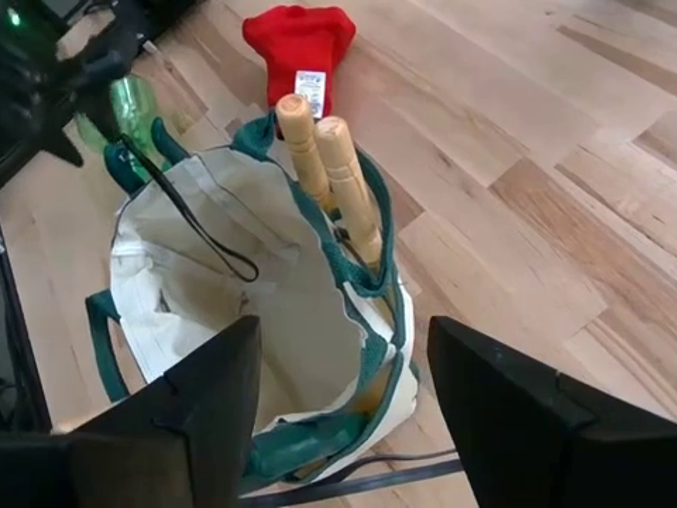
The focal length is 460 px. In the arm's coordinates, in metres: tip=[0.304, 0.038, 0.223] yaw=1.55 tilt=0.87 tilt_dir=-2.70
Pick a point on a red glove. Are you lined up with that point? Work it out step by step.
Red glove: pixel (298, 35)
Going straight down, the gripper lands at: (490, 405)
Error right in the image ~ -0.111 m
Error up in the image ~ 0.318 m
Image right, in the arm's axes = (cos(yaw), sin(yaw)) = (cos(1.55), sin(1.55)) = (0.021, 1.000)
Image up, in the arm's axes = (-sin(yaw), cos(yaw)) = (-1.000, 0.021)
Move = error right * image right + error up * image up = -0.111 * (0.021, 1.000) + 0.318 * (-1.000, 0.021) = (-0.320, -0.104) m
Goal = tip + move = (0.304, 0.038) + (-0.320, -0.104) = (-0.016, -0.066) m
Length of the move = sqrt((-0.320)**2 + (-0.104)**2) = 0.336 m
Lined up (within 0.02 m)? 0.336 >= 0.02, so no
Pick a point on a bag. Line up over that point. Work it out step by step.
Bag: pixel (230, 247)
Going straight down, the gripper lands at: (490, 405)
Error right in the image ~ -0.172 m
Error up in the image ~ 0.121 m
Image right, in the arm's axes = (cos(yaw), sin(yaw)) = (cos(1.55), sin(1.55)) = (0.021, 1.000)
Image up, in the arm's axes = (-sin(yaw), cos(yaw)) = (-1.000, 0.021)
Move = error right * image right + error up * image up = -0.172 * (0.021, 1.000) + 0.121 * (-1.000, 0.021) = (-0.125, -0.169) m
Goal = tip + move = (0.304, 0.038) + (-0.125, -0.169) = (0.179, -0.131) m
Length of the move = sqrt((-0.125)**2 + (-0.169)**2) = 0.210 m
Lined up already (within 0.02 m)? 0.210 >= 0.02, so no
